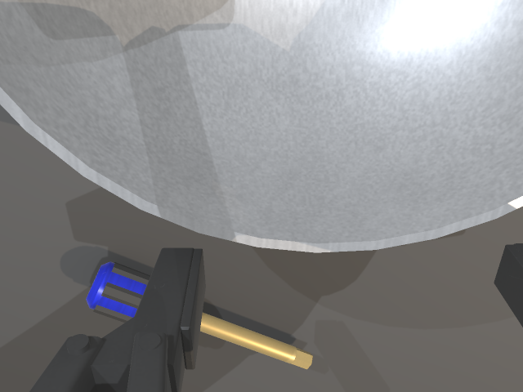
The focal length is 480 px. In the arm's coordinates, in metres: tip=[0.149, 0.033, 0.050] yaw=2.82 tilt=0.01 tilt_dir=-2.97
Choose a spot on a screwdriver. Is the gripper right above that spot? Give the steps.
Screwdriver: at (127, 292)
Going straight down, the gripper lands at: (320, 158)
Error right in the picture ≈ -0.083 m
Error up in the picture ≈ -0.054 m
Picture right, in the arm's axes = (cos(yaw), sin(yaw)) = (cos(2.82), sin(2.82)) = (-0.949, 0.316)
Picture up, in the arm's axes = (-sin(yaw), cos(yaw)) = (-0.316, -0.949)
Move = error right × picture right + error up × picture up = -0.083 × (-0.949, 0.316) + (-0.054) × (-0.316, -0.949) = (0.096, 0.025) m
Goal = tip + move = (0.149, 0.033) + (0.096, 0.025) = (0.245, 0.058) m
Length of the move = √(0.096² + 0.025²) = 0.099 m
Lined up (within 0.02 m)? 0.099 ≥ 0.02, so no
